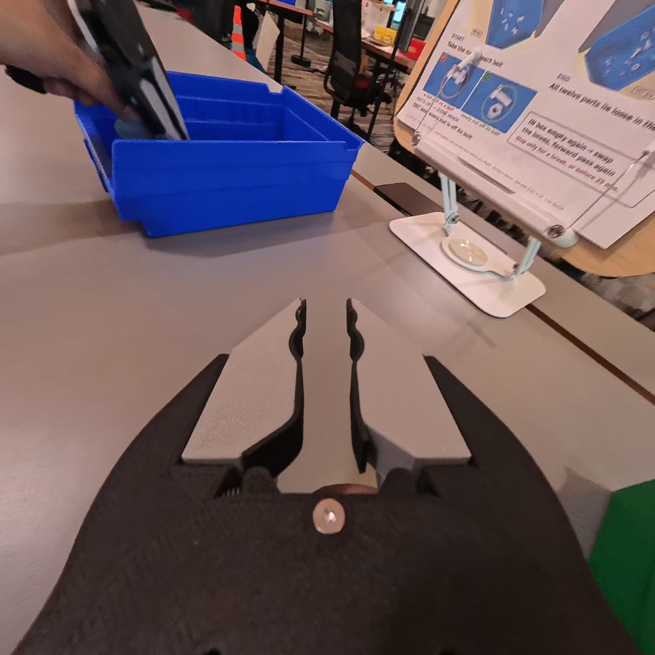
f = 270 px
**I need to know: is the surface at x=99, y=379 over 10 centimeters from the camera?**
yes

**Can you see whether the blue bin seen at x=230, y=177 or the white stand seen at x=471, y=262 is farther from the camera?**
the white stand

**Depth estimate for the surface at x=244, y=26, please. Use cm. Roughly is fine.**
around 317 centimeters

